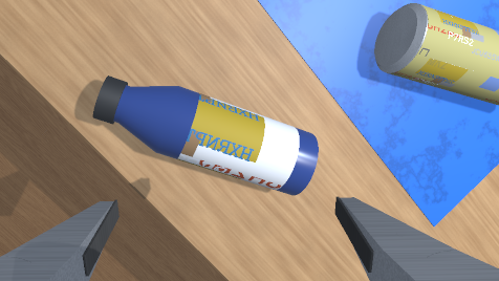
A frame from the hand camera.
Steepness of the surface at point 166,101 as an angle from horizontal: 39 deg
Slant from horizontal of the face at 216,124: 21 deg
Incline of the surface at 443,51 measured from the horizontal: 17 deg
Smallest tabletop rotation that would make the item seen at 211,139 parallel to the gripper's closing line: 21 deg
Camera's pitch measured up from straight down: 17 deg
